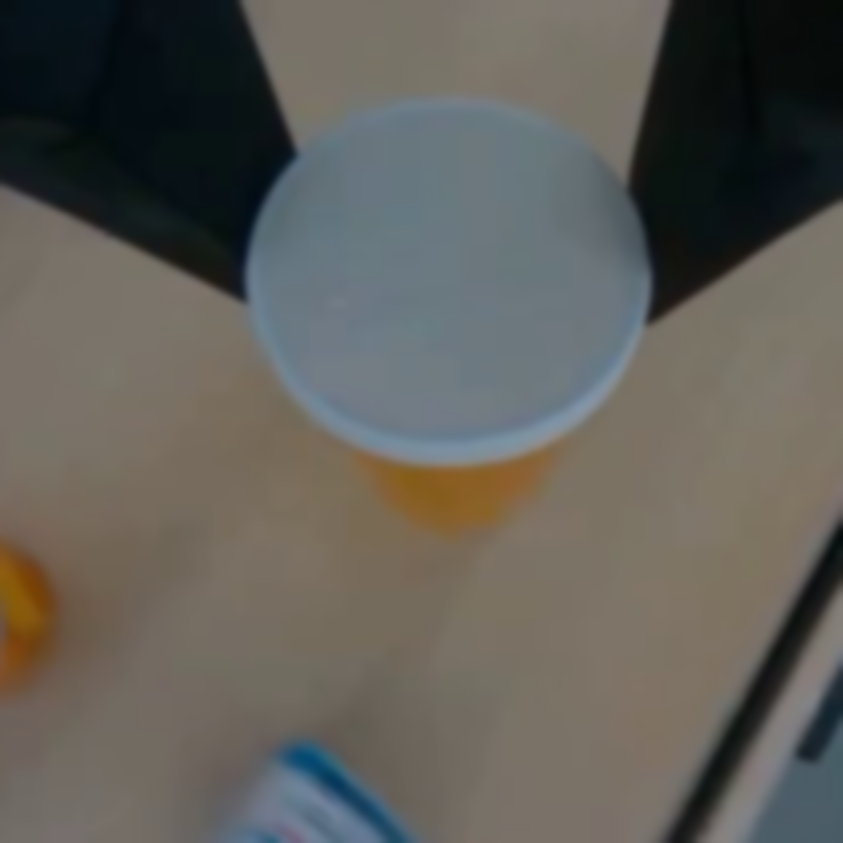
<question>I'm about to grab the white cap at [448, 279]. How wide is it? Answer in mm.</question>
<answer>43 mm</answer>
